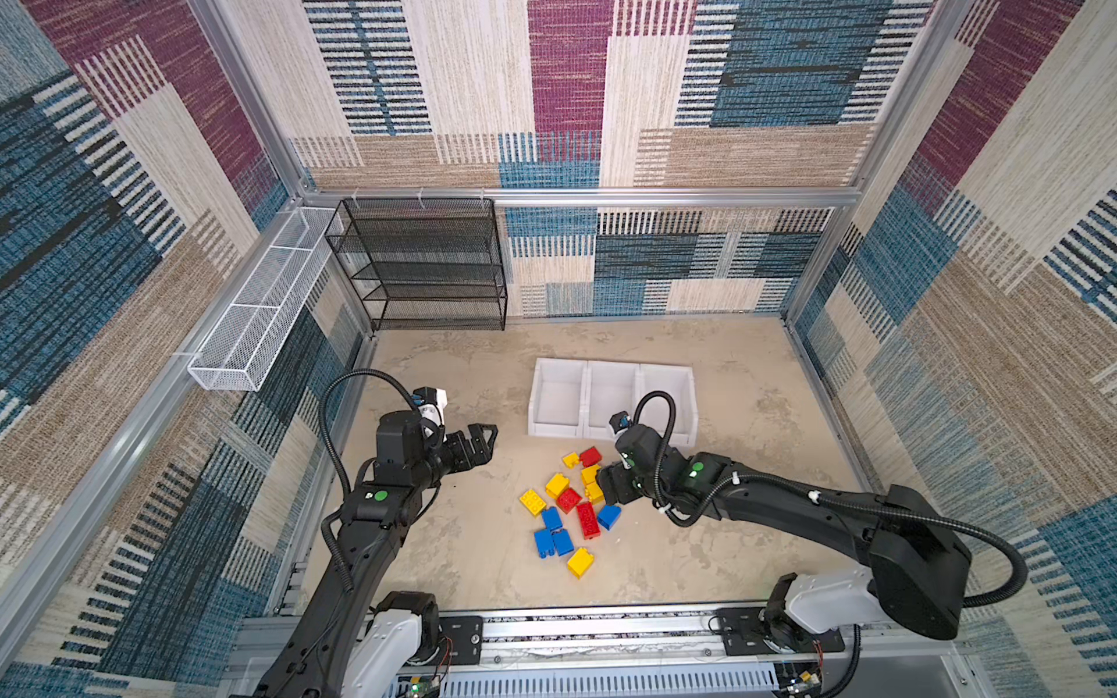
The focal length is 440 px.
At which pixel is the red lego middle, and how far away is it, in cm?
(567, 500), 89.1 cm
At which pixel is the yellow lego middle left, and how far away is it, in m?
(558, 484), 0.902 m
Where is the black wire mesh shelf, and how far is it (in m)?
(409, 264), 1.113 m
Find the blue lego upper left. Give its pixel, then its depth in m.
(551, 517), 0.881 m
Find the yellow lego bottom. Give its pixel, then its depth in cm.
(581, 561), 81.0 cm
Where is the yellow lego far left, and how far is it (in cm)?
(533, 502), 88.7 cm
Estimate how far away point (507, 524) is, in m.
0.89
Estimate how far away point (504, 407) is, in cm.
104.9
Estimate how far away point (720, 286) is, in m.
1.20
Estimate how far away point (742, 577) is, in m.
0.81
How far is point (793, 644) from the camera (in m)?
0.66
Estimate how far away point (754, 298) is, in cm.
123.5
